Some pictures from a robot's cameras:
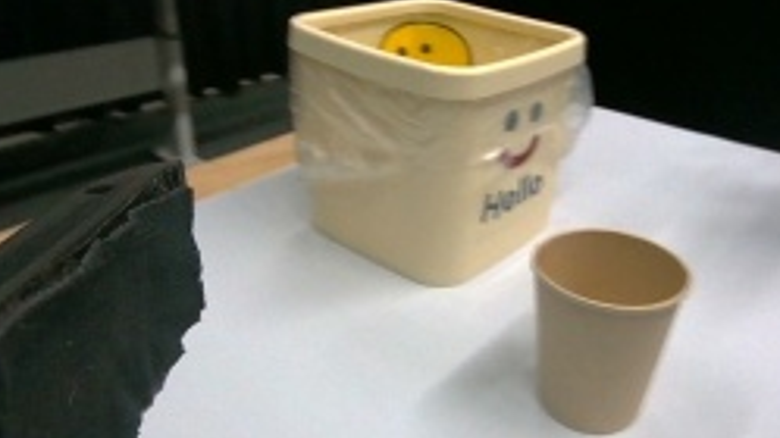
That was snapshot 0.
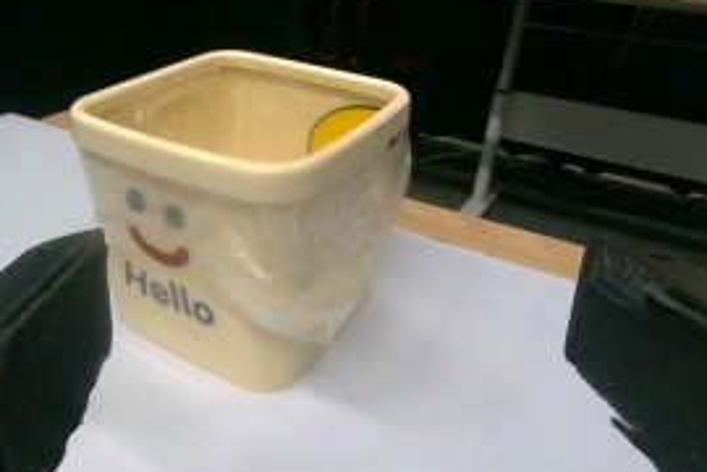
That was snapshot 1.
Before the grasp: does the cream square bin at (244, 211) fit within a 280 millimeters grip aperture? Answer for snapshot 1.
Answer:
Yep.
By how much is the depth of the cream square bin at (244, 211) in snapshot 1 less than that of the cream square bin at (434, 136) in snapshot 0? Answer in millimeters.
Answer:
131 millimeters.
